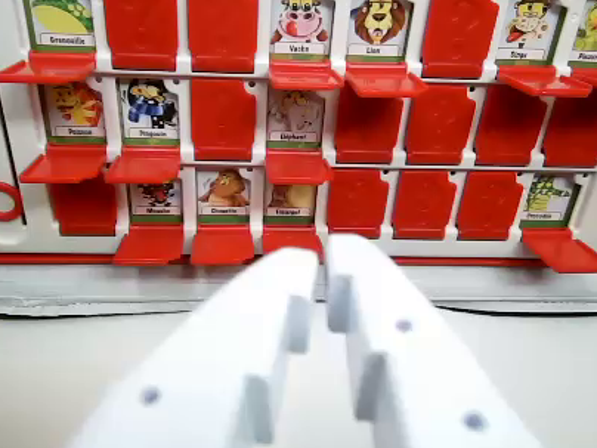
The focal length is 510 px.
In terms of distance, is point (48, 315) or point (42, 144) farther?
point (48, 315)

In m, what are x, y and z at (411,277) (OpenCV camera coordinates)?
(0.057, 0.027, 0.267)

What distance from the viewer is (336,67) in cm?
20.8

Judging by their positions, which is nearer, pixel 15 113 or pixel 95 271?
pixel 15 113

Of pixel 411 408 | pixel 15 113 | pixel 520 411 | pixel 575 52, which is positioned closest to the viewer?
pixel 411 408

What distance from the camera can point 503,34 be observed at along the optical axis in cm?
21.8

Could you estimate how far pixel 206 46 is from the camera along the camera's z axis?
0.651 feet

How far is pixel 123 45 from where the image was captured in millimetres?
195

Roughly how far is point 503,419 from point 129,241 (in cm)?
19.0

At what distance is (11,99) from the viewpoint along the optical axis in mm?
202

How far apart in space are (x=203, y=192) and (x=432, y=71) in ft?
0.376

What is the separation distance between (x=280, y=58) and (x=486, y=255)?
14.2 centimetres

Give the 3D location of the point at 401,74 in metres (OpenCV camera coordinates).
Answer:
(0.041, -0.060, 0.205)

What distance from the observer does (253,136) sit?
8.67 inches

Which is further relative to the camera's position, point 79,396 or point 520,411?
point 520,411

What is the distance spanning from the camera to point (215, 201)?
0.797ft

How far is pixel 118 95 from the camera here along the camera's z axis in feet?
0.691

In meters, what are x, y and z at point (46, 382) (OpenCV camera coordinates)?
(-0.119, 0.075, 0.239)

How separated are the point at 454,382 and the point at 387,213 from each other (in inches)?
7.25

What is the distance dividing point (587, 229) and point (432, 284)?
0.078 meters

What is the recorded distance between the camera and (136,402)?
0.062 m

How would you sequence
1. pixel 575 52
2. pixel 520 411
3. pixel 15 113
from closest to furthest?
1. pixel 15 113
2. pixel 575 52
3. pixel 520 411

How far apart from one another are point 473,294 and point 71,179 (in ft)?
0.661
